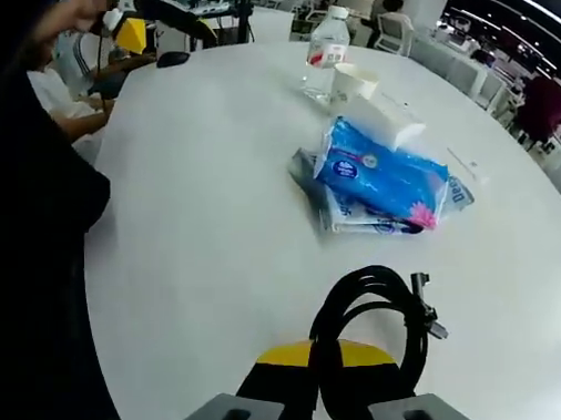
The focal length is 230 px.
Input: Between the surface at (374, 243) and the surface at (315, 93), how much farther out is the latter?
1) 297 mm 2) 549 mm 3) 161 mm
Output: 3
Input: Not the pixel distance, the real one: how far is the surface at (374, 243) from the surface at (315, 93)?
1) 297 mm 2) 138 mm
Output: 1
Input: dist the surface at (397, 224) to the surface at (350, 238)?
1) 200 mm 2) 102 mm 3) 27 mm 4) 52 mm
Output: 4
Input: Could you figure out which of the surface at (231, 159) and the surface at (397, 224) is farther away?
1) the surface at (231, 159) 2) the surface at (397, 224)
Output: 1
